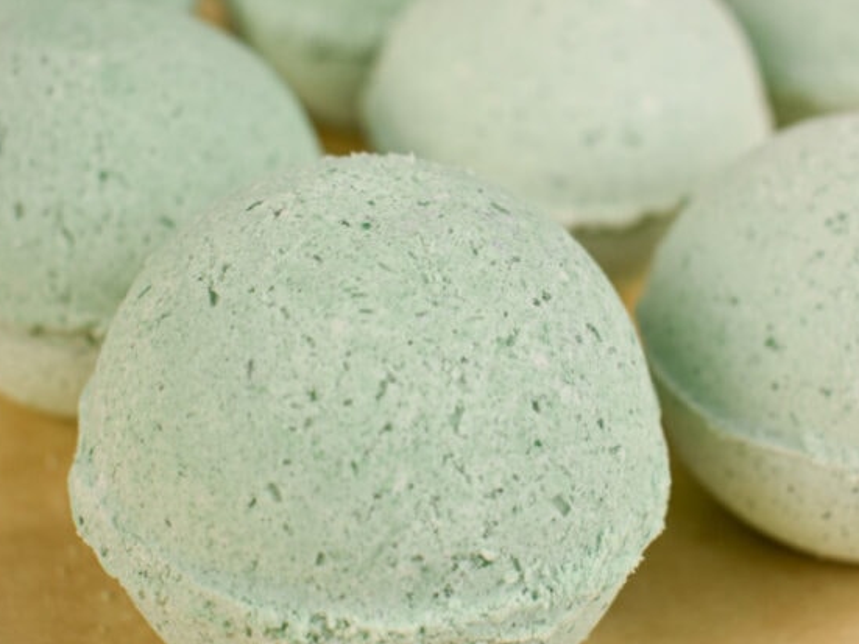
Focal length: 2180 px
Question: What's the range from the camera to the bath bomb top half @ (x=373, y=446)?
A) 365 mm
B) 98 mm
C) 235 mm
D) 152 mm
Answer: C) 235 mm

